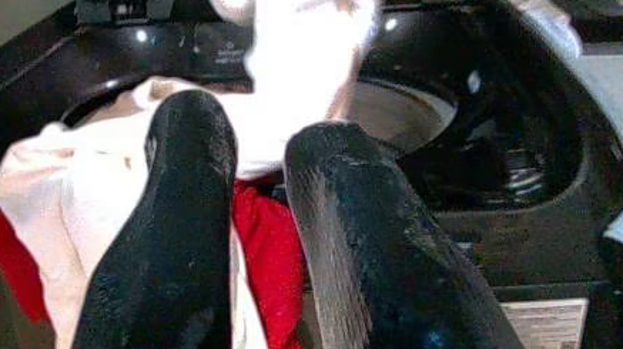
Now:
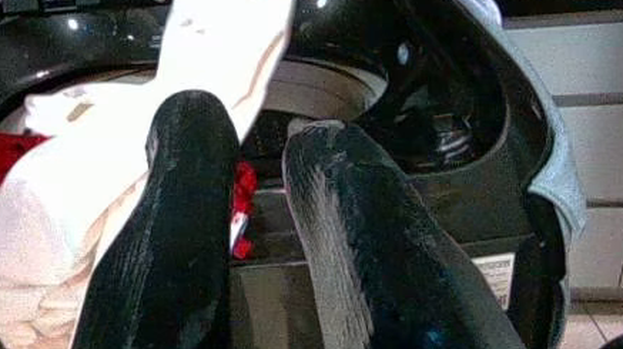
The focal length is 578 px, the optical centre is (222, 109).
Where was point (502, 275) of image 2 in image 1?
[571, 321]
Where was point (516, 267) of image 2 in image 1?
[588, 313]
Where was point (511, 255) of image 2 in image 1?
[582, 301]
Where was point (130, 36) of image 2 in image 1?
[196, 49]
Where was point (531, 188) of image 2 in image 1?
[607, 233]
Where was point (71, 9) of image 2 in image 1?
[142, 22]
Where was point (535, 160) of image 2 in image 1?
[613, 204]
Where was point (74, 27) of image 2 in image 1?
[143, 39]
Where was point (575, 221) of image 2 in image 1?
out of view
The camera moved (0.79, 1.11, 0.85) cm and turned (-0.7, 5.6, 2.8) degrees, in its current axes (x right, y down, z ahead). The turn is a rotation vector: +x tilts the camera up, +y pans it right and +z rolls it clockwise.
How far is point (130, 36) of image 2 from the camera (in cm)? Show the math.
Same point in image 1: (196, 49)
Lens distortion: small
Without the rotation = (196, 49) rotated by (0.7, -5.6, -2.8) degrees = (136, 44)
Parallax in y = 44 - 36 = 8 px, too small to triangulate
Estimated depth ≈ 71.1 cm
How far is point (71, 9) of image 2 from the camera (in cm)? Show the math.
Same point in image 1: (142, 22)
Lens distortion: small
Without the rotation = (142, 22) rotated by (0.7, -5.6, -2.8) degrees = (79, 19)
Parallax in y = 19 - 9 = 10 px
Pixels from centre = 19 - 109 = -90 px
Depth = (focal length · move down - pixels from centre · move ahead) / parallax = (578 · 1.11 - (-90) · 0.85) / 10 = (641.58 - (-76.5)) / 10 = 718.08 / 10 = 71.8 cm
